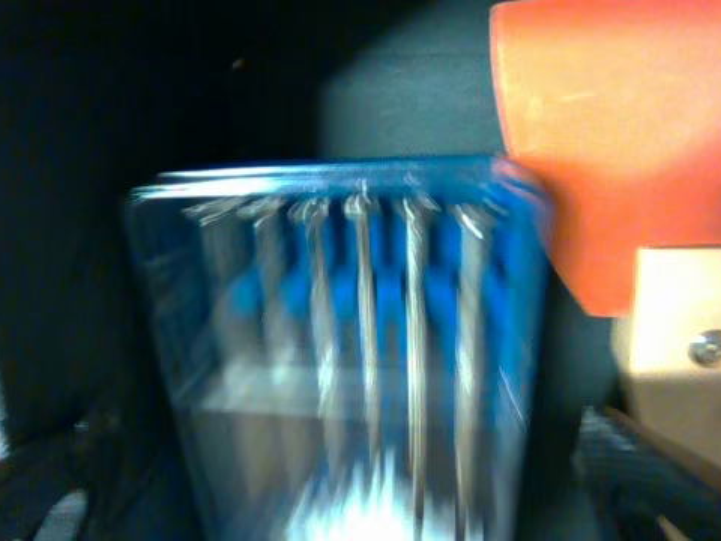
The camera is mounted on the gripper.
(1) Depth of point column 607, row 269 from the viewer in inches?
Solution: 4.4in
(2) How far is point column 325, row 119 away from point column 155, row 322 in inches?
Solution: 2.5in
(3) How much distance separates the camera from point column 592, row 134 in inches?
Solution: 4.0in
(4) Depth-wise, how much farther is point column 325, row 119 than point column 15, row 391 in inches?
Solution: 1.9in
(5) What is the distance between the camera and point column 304, row 128 in inches?
Solution: 5.0in
(6) How far away from the viewer does point column 155, row 322 sit in inches?
Solution: 4.3in
